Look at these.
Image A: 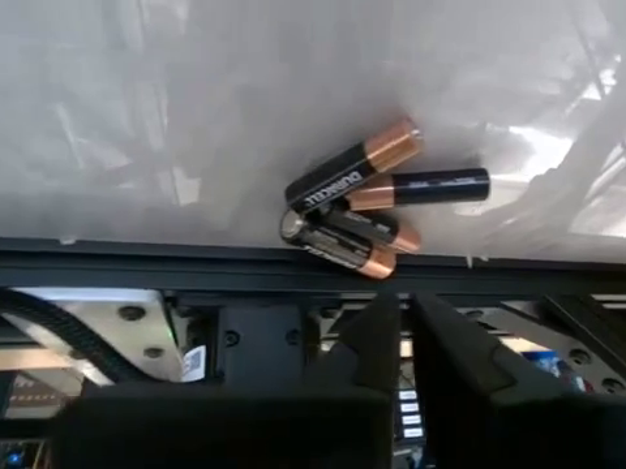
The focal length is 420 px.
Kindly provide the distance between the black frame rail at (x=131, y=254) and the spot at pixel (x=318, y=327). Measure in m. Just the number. 0.074
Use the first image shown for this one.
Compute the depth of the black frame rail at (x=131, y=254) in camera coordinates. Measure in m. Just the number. 0.162
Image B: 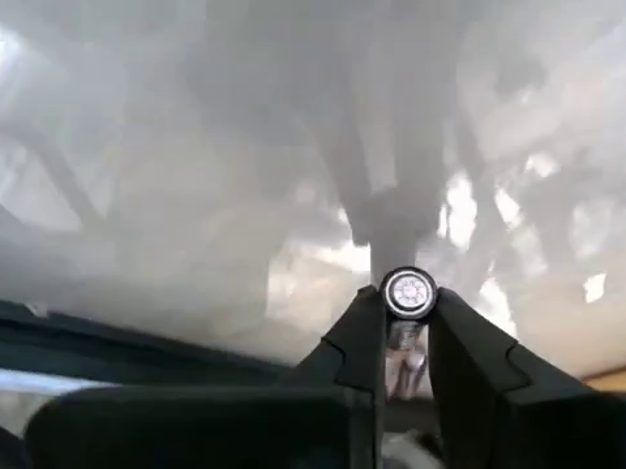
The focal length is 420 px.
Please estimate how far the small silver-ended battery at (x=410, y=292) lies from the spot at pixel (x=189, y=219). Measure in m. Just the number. 0.054
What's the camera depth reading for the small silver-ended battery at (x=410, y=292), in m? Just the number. 0.095
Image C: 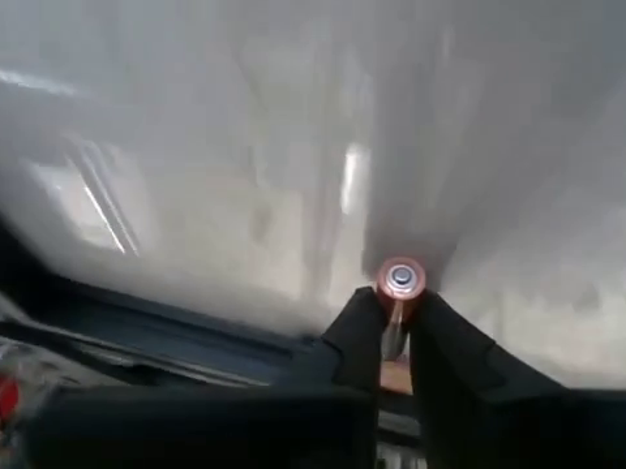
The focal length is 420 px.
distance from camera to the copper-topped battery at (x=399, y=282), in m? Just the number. 0.092
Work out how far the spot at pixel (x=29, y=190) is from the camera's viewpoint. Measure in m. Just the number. 0.114
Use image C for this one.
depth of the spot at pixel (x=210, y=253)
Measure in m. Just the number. 0.117
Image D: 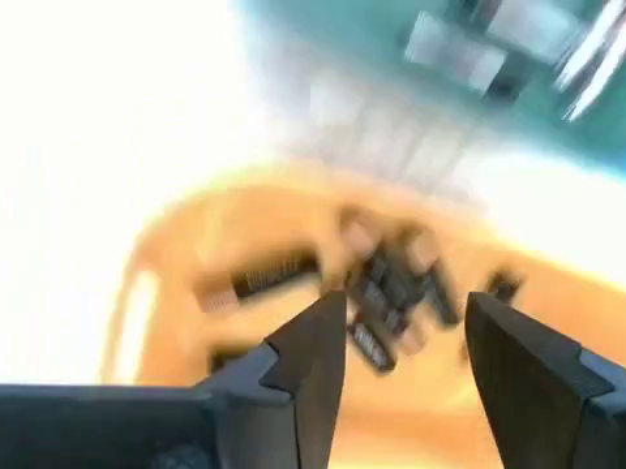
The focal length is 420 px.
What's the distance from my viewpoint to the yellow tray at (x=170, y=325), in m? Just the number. 0.159
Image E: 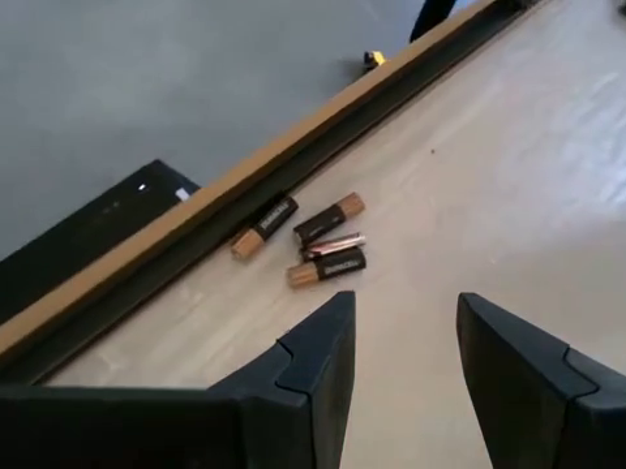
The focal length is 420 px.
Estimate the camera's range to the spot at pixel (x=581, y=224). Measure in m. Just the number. 0.306
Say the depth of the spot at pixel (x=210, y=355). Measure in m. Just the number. 0.245
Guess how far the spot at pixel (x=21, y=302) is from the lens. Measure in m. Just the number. 0.573
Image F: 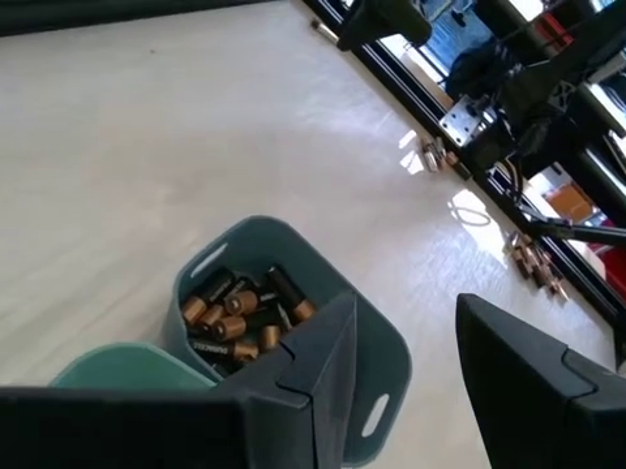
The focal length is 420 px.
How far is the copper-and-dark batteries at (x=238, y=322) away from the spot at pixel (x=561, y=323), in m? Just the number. 0.476
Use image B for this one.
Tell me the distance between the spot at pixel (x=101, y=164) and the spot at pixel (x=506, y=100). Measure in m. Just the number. 0.078
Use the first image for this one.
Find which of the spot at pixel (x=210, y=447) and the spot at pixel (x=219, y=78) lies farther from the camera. spot at pixel (x=219, y=78)
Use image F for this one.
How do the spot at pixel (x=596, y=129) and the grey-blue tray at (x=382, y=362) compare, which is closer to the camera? grey-blue tray at (x=382, y=362)
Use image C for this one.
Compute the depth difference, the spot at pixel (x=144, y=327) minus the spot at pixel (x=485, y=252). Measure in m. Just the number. 0.070
